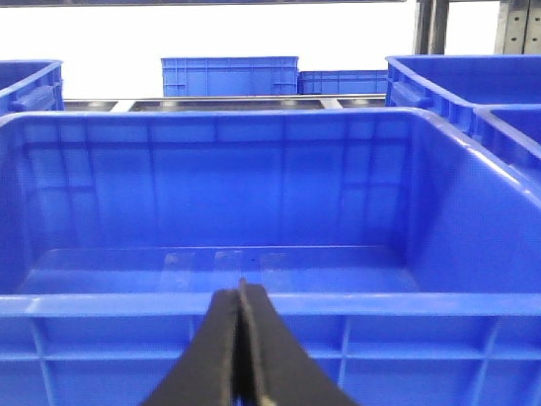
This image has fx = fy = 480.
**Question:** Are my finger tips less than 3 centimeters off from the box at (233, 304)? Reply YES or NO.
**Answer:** YES

